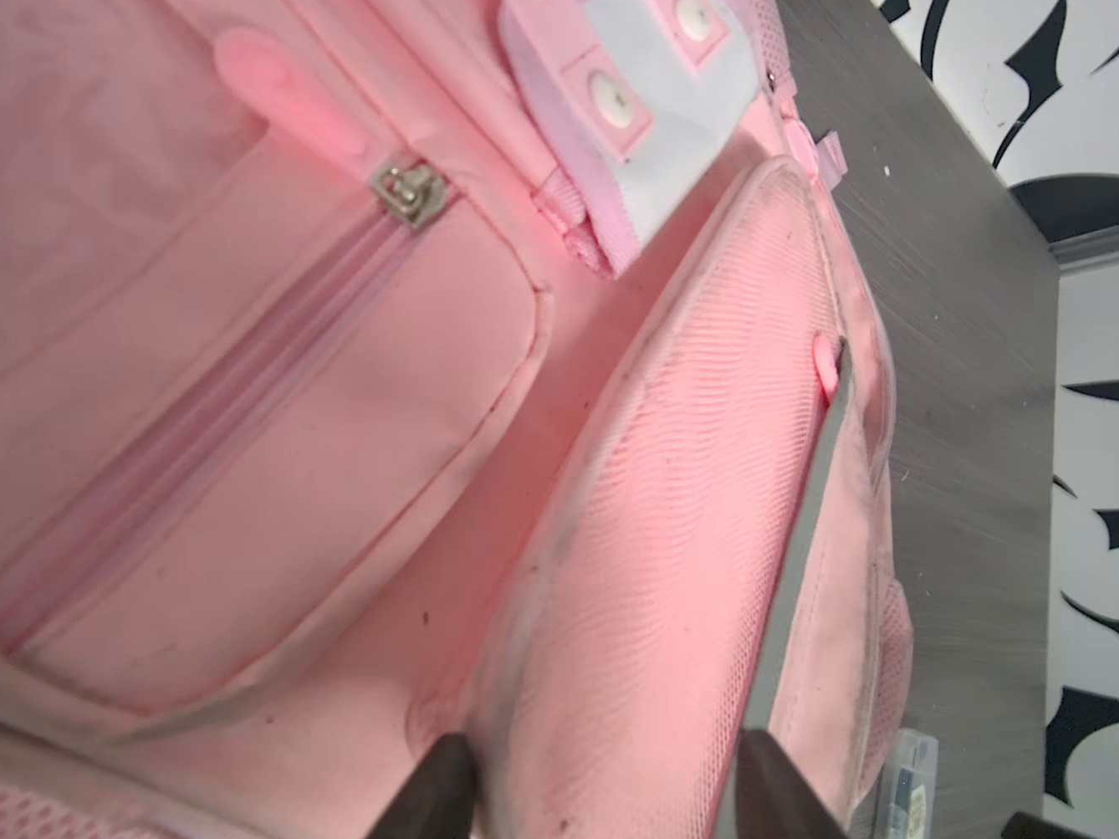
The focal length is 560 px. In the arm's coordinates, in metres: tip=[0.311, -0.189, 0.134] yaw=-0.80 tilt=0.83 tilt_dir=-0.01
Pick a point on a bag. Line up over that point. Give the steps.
Bag: pixel (336, 360)
Where the gripper would land: (530, 739)
Offset right in the image ≈ -0.031 m
Offset up in the image ≈ 0.071 m
Image right, in the arm's axes = (cos(yaw), sin(yaw)) = (cos(-0.80), sin(-0.80)) = (0.697, -0.717)
Image up, in the arm's axes = (-sin(yaw), cos(yaw)) = (0.717, 0.697)
Move = offset right · image right + offset up · image up = -0.031 · (0.697, -0.717) + 0.071 · (0.717, 0.697) = (0.029, 0.072) m
Goal = tip + move = (0.311, -0.189) + (0.029, 0.072) = (0.340, -0.117) m
Distance to move = √(0.029² + 0.072²) = 0.078 m
Lined up already (within 0.02 m)? 0.078 ≥ 0.02, so no
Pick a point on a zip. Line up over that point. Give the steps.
Zip: pixel (140, 493)
Where the gripper would land: (530, 739)
Offset right in the image ≈ -0.061 m
Offset up in the image ≈ 0.044 m
Image right, in the arm's axes = (cos(yaw), sin(yaw)) = (cos(-0.80), sin(-0.80)) = (0.697, -0.717)
Image up, in the arm's axes = (-sin(yaw), cos(yaw)) = (0.717, 0.697)
Move = offset right · image right + offset up · image up = -0.061 · (0.697, -0.717) + 0.044 · (0.717, 0.697) = (-0.011, 0.074) m
Goal = tip + move = (0.311, -0.189) + (-0.011, 0.074) = (0.300, -0.115) m
Distance to move = √((-0.011)² + 0.074²) = 0.075 m
Lined up already (within 0.02 m)? 0.075 ≥ 0.02, so no
